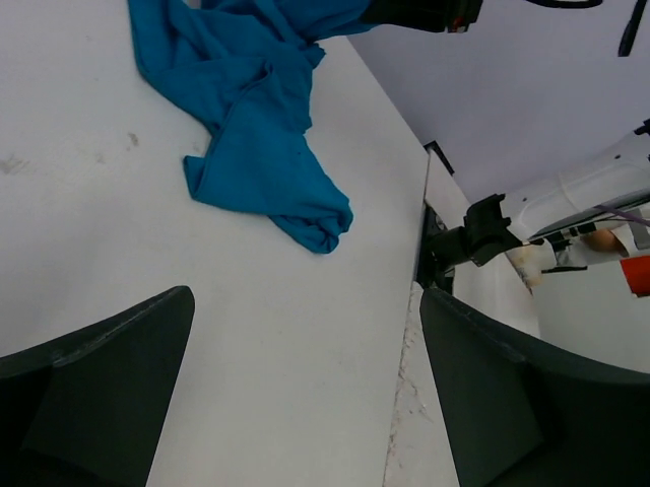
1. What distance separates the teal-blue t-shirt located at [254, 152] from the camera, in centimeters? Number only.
38.7
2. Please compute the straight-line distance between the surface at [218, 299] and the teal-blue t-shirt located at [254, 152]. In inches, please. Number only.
5.8
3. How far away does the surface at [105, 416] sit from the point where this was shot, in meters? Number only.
0.091
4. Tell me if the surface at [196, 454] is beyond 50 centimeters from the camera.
nope
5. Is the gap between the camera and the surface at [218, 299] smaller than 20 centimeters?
nope
